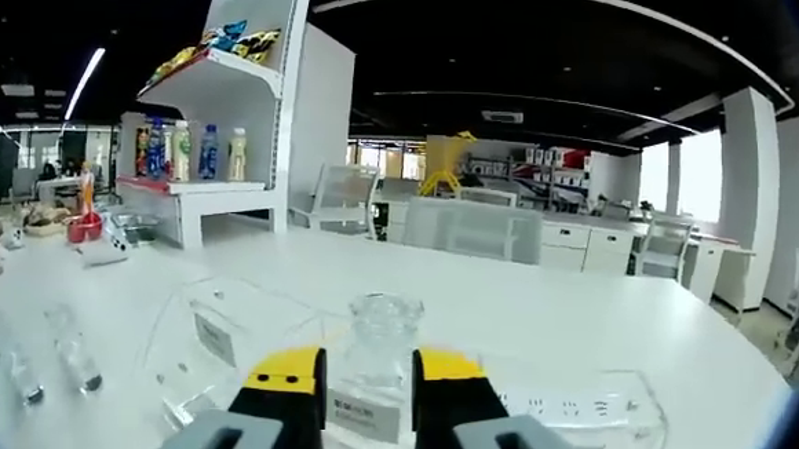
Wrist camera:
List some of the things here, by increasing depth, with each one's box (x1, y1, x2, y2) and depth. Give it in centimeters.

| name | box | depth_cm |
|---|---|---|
| white display shelf | [138, 50, 282, 116] | 72.1 |
| white mesh chair | [404, 197, 543, 264] | 91.2 |
| white cabinet | [584, 229, 634, 275] | 160.6 |
| white cabinet | [541, 223, 591, 249] | 176.3 |
| white cabinet | [540, 245, 585, 273] | 181.2 |
| white mesh chair | [459, 187, 518, 208] | 192.9 |
| white mesh chair | [289, 165, 379, 240] | 196.7 |
| white cabinet | [386, 202, 409, 244] | 231.8 |

